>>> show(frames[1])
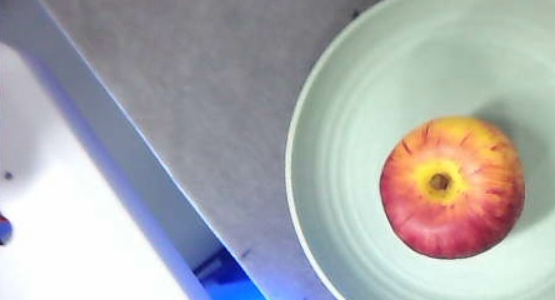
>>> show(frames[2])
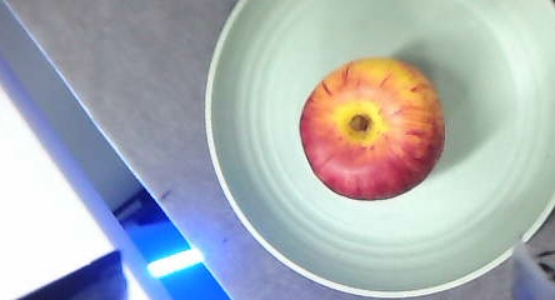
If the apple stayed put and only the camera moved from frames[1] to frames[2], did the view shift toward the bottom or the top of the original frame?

The bottom.

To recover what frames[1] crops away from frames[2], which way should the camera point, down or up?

Down.

